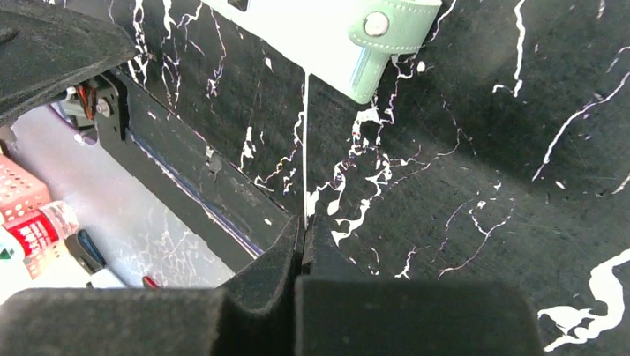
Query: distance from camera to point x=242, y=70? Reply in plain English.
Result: Estimated at 25.0cm.
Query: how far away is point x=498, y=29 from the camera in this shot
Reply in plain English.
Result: Roughly 15.0cm from the viewpoint.
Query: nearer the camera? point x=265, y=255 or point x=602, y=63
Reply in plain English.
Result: Going with point x=265, y=255.
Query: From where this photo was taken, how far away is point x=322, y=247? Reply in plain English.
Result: Looks like 10.6cm.
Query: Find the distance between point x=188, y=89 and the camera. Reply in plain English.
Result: The camera is 29.7cm from point x=188, y=89.
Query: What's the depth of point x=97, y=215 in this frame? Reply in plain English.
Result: 57.8cm, roughly.
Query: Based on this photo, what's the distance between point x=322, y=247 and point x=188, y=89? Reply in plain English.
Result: Around 23.2cm, point to point.
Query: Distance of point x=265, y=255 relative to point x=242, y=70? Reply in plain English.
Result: roughly 17.9cm
